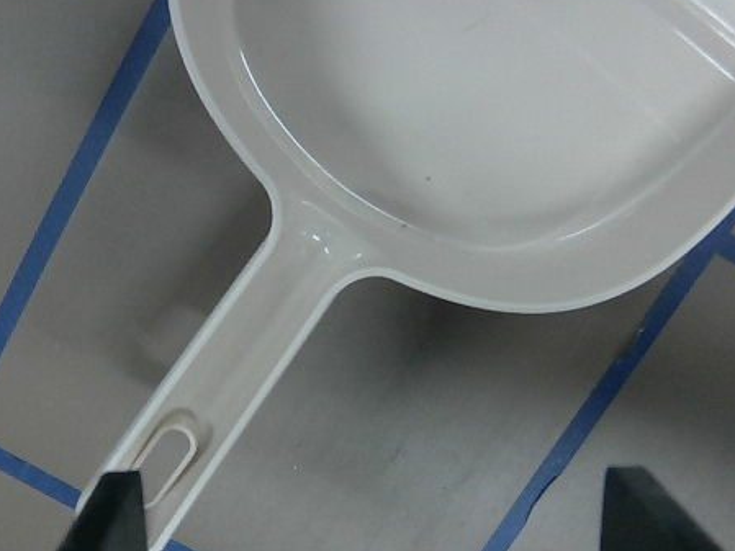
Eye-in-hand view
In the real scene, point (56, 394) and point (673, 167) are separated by 274mm, point to point.
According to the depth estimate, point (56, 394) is 325mm from the camera.
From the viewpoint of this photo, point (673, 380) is 334mm away.
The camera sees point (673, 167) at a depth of 313mm.
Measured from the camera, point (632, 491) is 133mm away.
